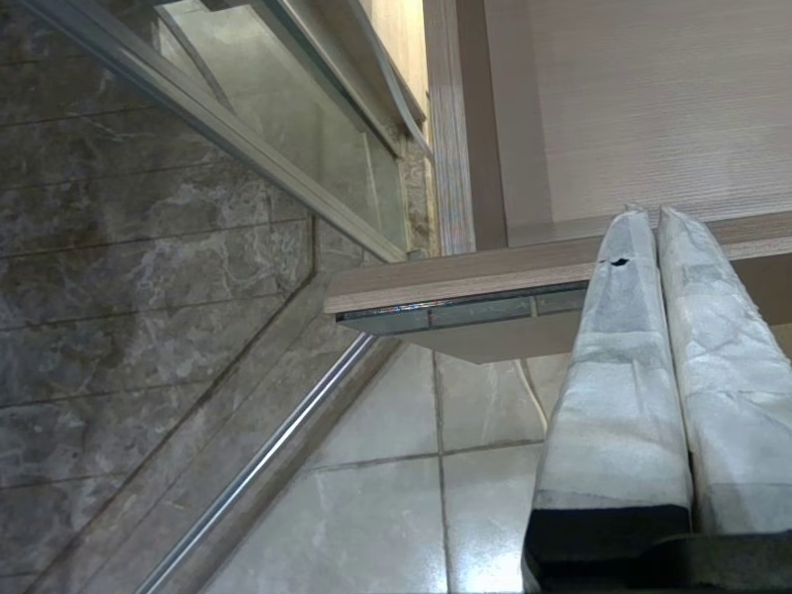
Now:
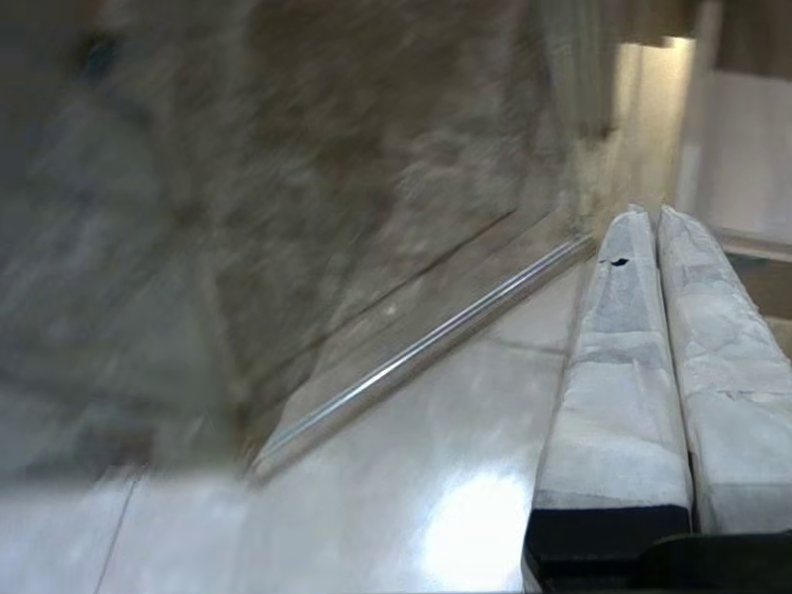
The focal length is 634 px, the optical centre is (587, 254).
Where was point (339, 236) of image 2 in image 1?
[61, 384]
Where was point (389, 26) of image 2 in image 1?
[77, 63]
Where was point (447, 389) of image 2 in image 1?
[281, 559]
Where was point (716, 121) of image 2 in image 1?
[527, 61]
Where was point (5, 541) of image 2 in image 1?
out of view
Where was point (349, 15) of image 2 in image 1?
[14, 62]
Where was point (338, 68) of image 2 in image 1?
[12, 142]
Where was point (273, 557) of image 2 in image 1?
out of view
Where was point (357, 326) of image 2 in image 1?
[118, 510]
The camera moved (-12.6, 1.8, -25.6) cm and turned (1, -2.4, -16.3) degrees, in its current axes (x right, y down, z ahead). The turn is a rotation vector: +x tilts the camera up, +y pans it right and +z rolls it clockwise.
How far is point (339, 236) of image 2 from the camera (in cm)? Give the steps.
Same point in image 1: (61, 384)
Lens distortion: small
Corrected for the turn = (61, 384) rotated by (-1, 2.4, 16.3) degrees = (87, 246)
Shift in x = 87 - 339 = -252 px
Pixels from centre = 87 - 587 = -500 px
Depth = (focal length · move right - pixels from centre · move ahead) / shift = (634 · (-12.6) - (-500) · (-25.6)) / (-252) = (-7988.4 - 12800) / (-252) = -20788.4 / (-252) = 82.5 cm
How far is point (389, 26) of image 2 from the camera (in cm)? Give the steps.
Same point in image 1: (77, 63)
Lens distortion: small
Corrected for the turn = (77, 63) rotated by (-1, 2.4, 16.3) degrees = (191, -46)
Shift in x = 191 - 389 = -198 px
Pixels from centre = 191 - 587 = -396 px
Depth = (focal length · move right - pixels from centre · move ahead) / shift = (634 · (-12.6) - (-396) · (-25.6)) / (-198) = (-7988.4 - 10137.6) / (-198) = -18126 / (-198) = 91.5 cm
